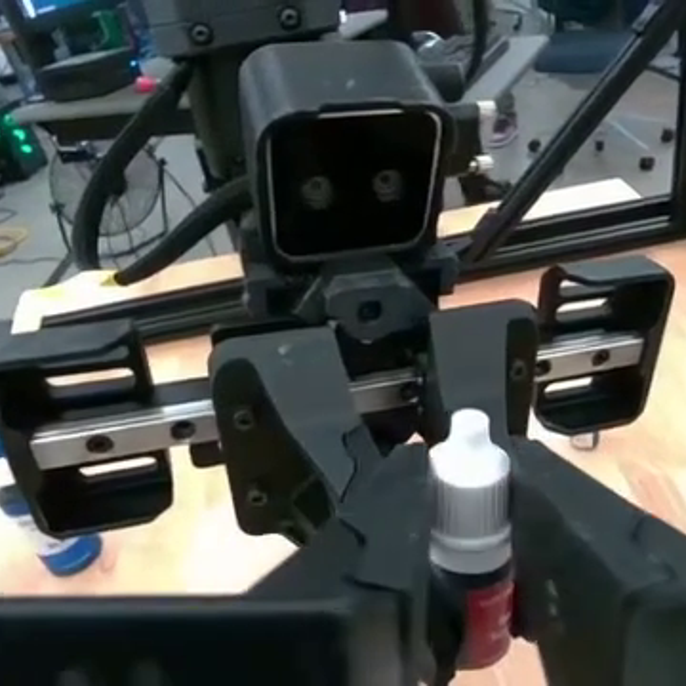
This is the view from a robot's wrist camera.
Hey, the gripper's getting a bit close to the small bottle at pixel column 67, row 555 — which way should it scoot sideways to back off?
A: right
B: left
A

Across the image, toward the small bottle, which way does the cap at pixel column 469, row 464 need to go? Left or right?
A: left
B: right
A

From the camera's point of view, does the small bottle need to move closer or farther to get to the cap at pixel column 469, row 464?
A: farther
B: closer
B

